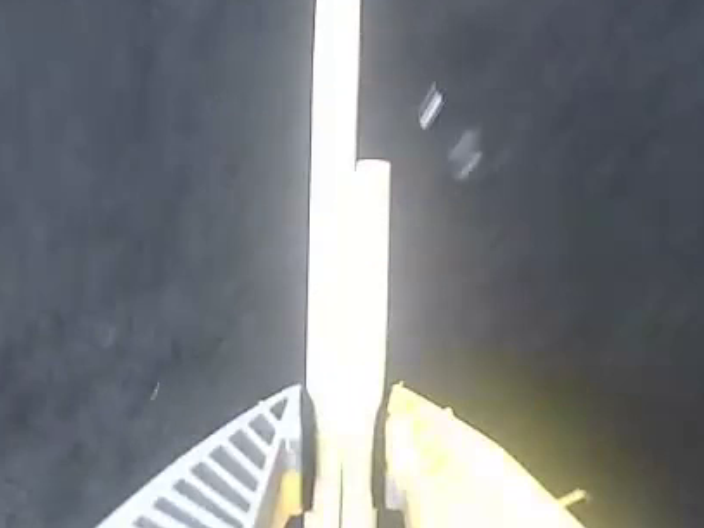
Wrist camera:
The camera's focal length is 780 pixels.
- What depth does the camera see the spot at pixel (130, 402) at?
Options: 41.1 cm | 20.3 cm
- 20.3 cm
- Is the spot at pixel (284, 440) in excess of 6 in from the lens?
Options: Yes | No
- No
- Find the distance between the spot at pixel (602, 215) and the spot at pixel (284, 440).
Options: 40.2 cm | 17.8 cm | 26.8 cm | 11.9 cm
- 11.9 cm
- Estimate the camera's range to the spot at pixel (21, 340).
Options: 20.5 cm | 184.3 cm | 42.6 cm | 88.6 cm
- 20.5 cm
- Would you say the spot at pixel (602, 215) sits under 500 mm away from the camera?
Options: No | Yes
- Yes
